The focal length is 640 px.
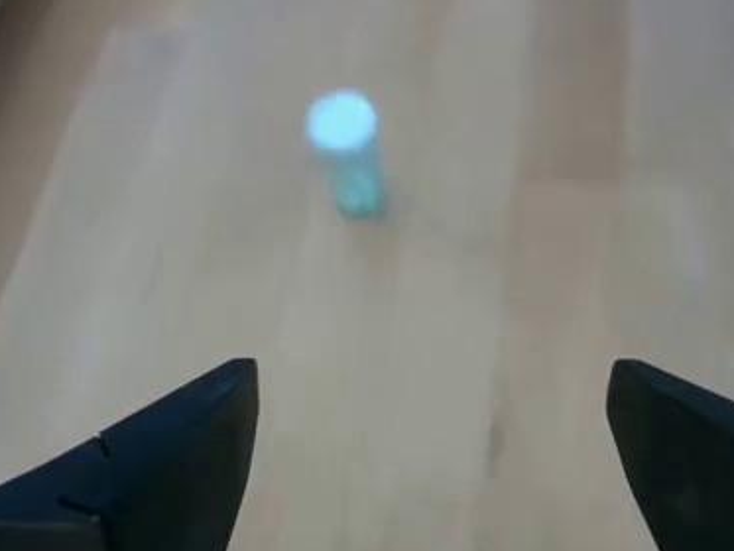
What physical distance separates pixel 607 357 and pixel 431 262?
85 mm

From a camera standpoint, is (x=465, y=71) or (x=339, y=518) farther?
(x=465, y=71)

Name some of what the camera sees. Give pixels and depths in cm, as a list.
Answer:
- white cap (343, 144): 24.7 cm

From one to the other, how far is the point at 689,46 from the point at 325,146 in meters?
0.205

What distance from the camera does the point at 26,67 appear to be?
362mm

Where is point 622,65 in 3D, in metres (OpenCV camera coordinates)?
(0.129, -0.106, 0.321)

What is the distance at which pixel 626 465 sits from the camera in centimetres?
9.8

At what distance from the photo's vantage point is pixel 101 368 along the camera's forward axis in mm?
287

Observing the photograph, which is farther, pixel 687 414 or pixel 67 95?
pixel 67 95

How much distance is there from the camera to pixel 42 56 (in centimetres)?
36.4

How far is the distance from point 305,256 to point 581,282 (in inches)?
4.91

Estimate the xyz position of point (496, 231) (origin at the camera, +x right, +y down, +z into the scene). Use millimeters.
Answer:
(60, -20, 292)

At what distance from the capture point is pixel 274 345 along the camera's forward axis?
28.3 centimetres

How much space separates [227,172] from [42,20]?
164mm

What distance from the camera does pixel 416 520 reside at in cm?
24.8

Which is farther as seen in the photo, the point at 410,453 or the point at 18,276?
the point at 18,276

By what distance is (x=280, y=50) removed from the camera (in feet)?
1.140

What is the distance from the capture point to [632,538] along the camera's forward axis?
238 millimetres
